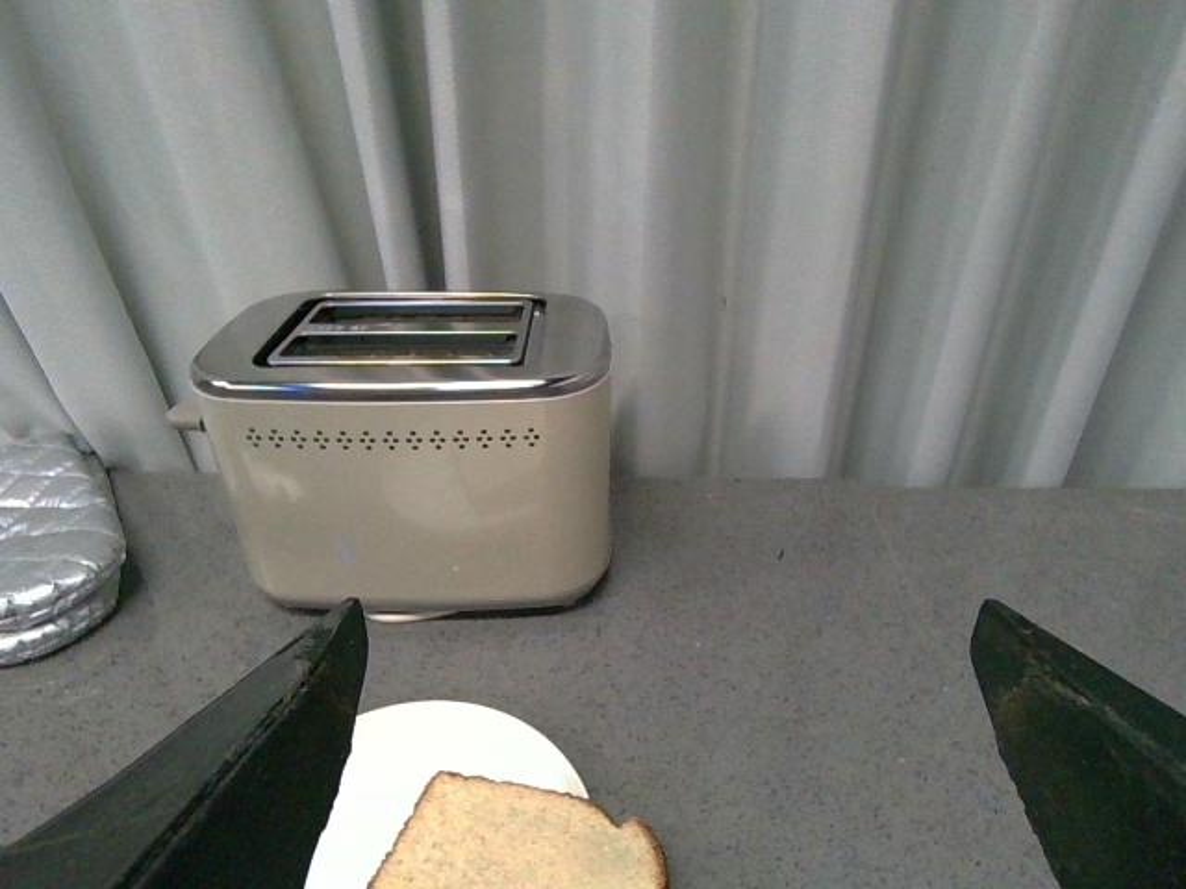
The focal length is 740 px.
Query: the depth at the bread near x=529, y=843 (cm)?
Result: approximately 34 cm
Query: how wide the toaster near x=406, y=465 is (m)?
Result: approximately 0.24 m
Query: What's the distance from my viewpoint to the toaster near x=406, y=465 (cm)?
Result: approximately 43 cm
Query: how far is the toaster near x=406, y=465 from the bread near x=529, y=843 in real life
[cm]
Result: approximately 21 cm
